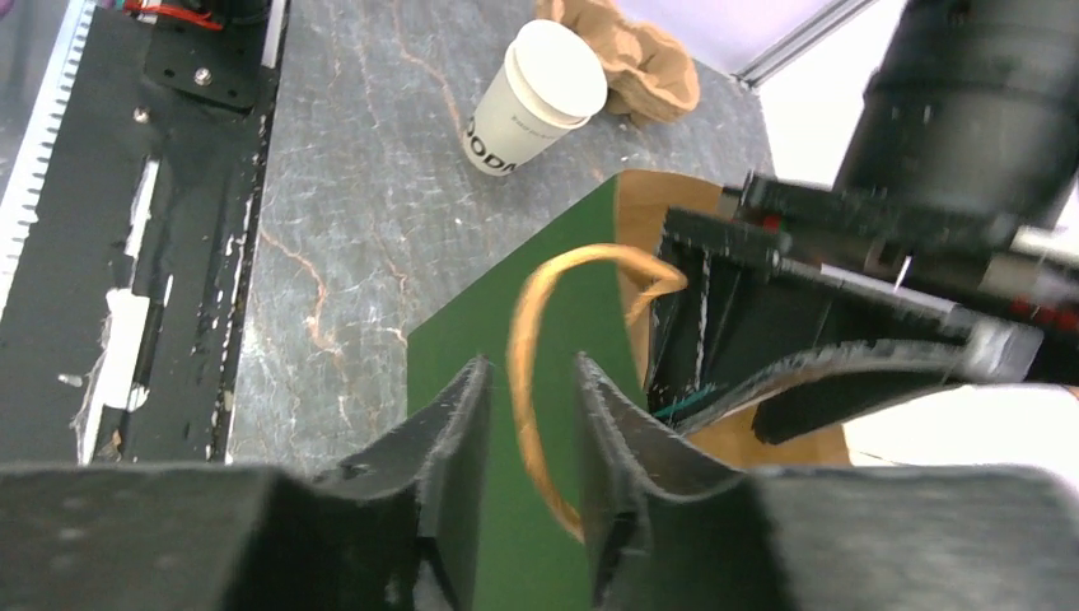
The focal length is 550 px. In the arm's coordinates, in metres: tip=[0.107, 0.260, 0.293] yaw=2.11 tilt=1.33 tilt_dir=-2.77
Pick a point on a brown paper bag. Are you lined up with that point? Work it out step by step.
Brown paper bag: at (653, 191)
Going straight down, the gripper lands at: (304, 465)
Error right in the image ≈ 0.077 m
Error up in the image ≈ 0.098 m
Image right, in the arm's axes = (cos(yaw), sin(yaw)) = (cos(2.11), sin(2.11)) = (-0.513, 0.858)
Image up, in the arm's axes = (-sin(yaw), cos(yaw)) = (-0.858, -0.513)
Move = error right × image right + error up × image up = 0.077 × (-0.513, 0.858) + 0.098 × (-0.858, -0.513) = (-0.124, 0.016) m
Goal = tip + move = (0.107, 0.260) + (-0.124, 0.016) = (-0.017, 0.276) m
Distance to move = √((-0.124)² + 0.016²) = 0.125 m
Lined up (within 0.02 m)? 0.125 ≥ 0.02, so no
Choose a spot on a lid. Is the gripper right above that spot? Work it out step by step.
Lid: at (560, 66)
Going straight down, the gripper lands at: (304, 465)
Error right in the image ≈ 0.123 m
Error up in the image ≈ 0.307 m
Image right, in the arm's axes = (cos(yaw), sin(yaw)) = (cos(2.11), sin(2.11)) = (-0.513, 0.858)
Image up, in the arm's axes = (-sin(yaw), cos(yaw)) = (-0.858, -0.513)
Move = error right × image right + error up × image up = 0.123 × (-0.513, 0.858) + 0.307 × (-0.858, -0.513) = (-0.327, -0.052) m
Goal = tip + move = (0.107, 0.260) + (-0.327, -0.052) = (-0.220, 0.208) m
Distance to move = √((-0.327)² + (-0.052)²) = 0.331 m
Lined up (within 0.02 m)? 0.331 ≥ 0.02, so no
